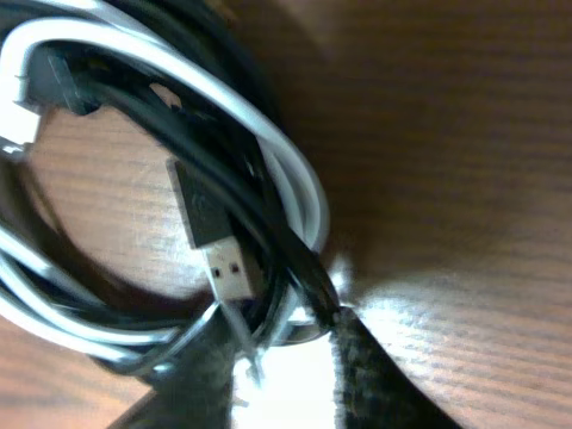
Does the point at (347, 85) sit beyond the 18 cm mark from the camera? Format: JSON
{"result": false}
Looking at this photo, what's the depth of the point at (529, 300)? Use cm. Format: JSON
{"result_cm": 9.5}
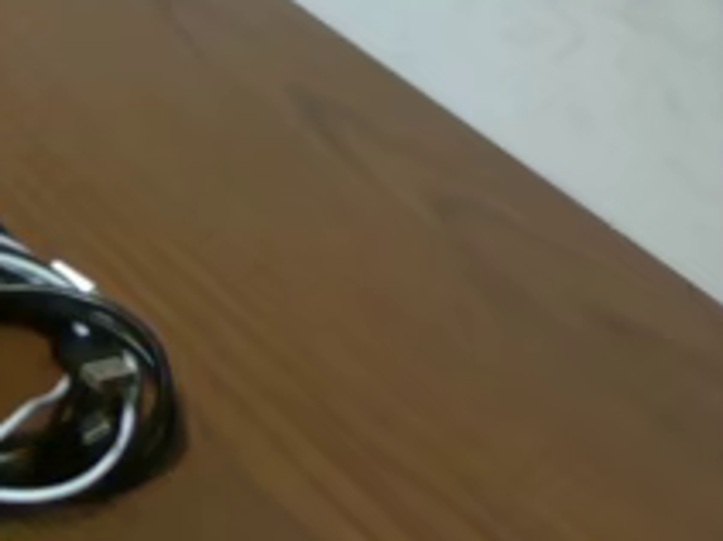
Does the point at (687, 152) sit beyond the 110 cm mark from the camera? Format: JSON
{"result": false}
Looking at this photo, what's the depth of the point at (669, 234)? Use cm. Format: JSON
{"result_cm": 61.3}
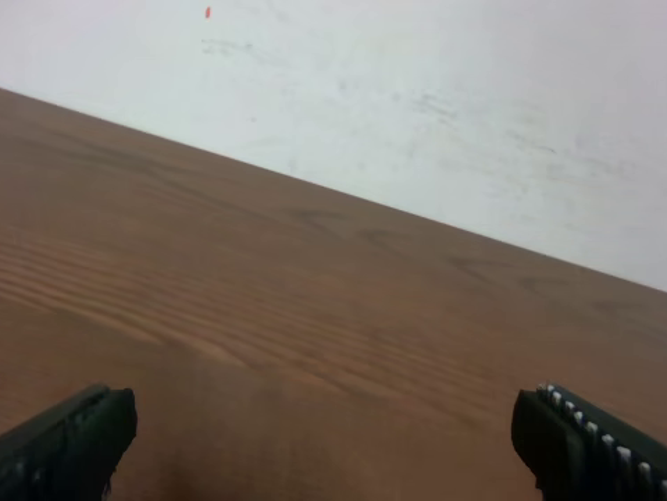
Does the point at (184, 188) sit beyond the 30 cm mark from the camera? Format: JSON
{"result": true}
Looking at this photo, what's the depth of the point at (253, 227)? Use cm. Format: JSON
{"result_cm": 47.2}
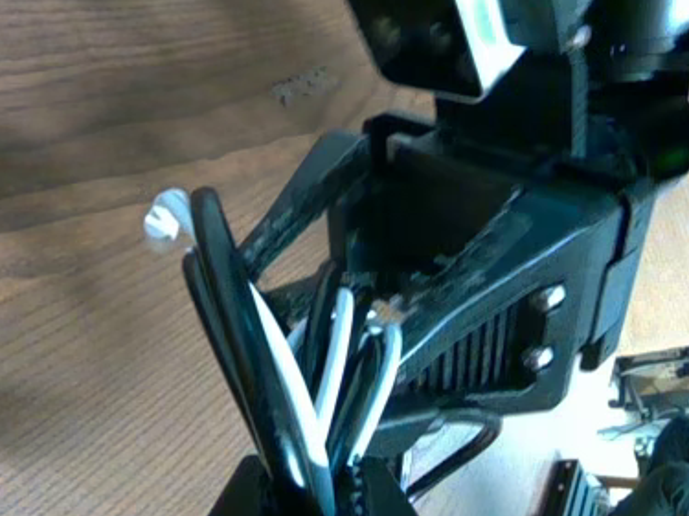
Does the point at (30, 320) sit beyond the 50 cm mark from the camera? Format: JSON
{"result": false}
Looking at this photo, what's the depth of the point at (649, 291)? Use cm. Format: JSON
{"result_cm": 91.0}
